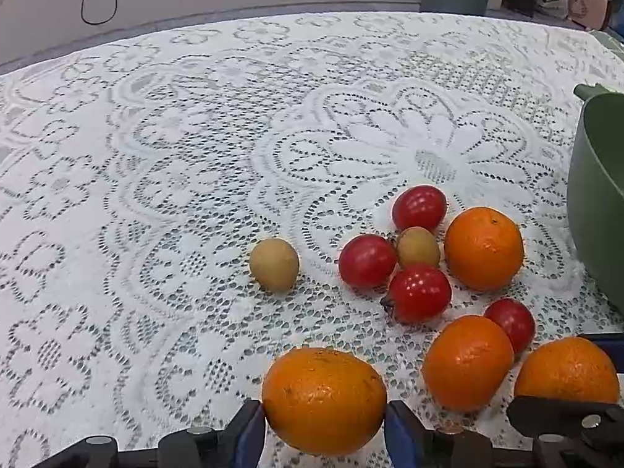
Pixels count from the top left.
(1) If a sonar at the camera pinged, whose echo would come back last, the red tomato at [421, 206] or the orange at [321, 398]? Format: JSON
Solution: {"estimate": "the red tomato"}
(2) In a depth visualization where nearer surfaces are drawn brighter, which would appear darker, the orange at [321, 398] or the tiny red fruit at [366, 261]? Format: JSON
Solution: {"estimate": "the tiny red fruit"}
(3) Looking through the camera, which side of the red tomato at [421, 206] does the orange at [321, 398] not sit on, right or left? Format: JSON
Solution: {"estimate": "right"}
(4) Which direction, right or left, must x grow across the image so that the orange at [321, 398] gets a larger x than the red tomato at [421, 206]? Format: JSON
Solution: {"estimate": "left"}
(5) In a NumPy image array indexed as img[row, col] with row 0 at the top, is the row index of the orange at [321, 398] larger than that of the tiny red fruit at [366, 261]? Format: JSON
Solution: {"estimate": "yes"}
